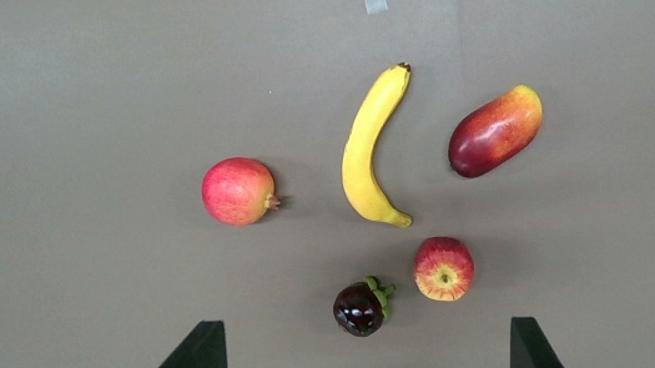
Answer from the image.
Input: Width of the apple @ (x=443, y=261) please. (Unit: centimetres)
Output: 6.6 centimetres
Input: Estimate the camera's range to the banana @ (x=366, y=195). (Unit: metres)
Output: 0.552 metres
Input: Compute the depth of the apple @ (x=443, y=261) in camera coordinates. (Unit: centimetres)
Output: 53.7 centimetres
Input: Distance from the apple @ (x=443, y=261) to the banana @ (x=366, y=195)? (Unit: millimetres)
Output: 114 millimetres
